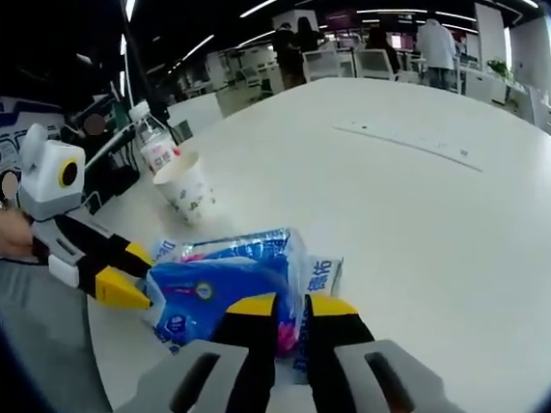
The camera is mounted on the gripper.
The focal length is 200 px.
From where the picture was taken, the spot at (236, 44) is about 418 cm away.
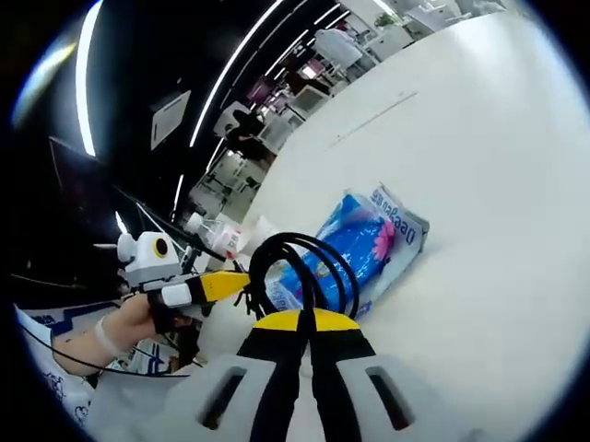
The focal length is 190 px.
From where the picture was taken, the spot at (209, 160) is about 513 cm away.
